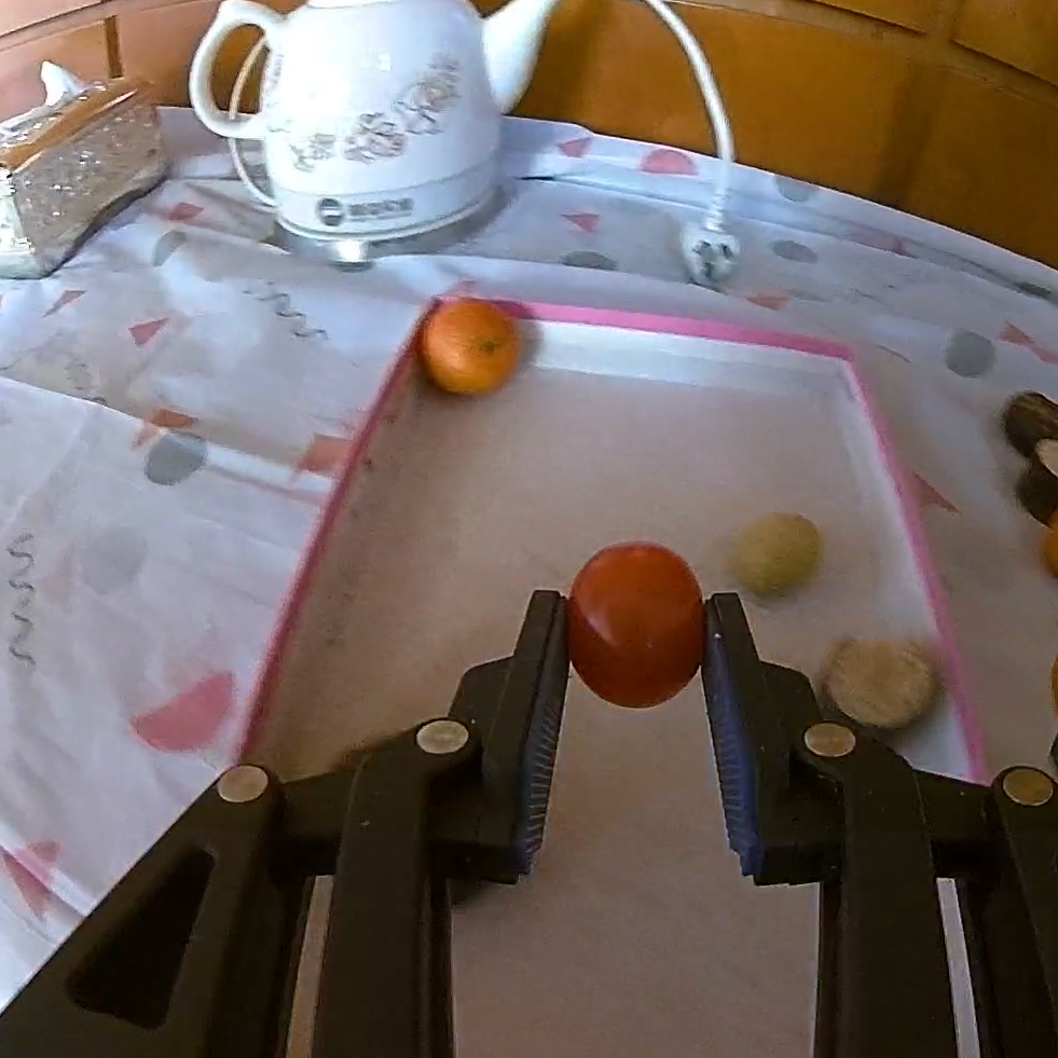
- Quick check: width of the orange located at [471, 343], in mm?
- 40 mm
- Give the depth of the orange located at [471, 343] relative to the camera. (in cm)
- 24.9 cm
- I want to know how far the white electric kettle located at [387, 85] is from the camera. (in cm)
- 29.4 cm
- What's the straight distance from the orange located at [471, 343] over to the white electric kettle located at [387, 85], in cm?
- 16.7 cm
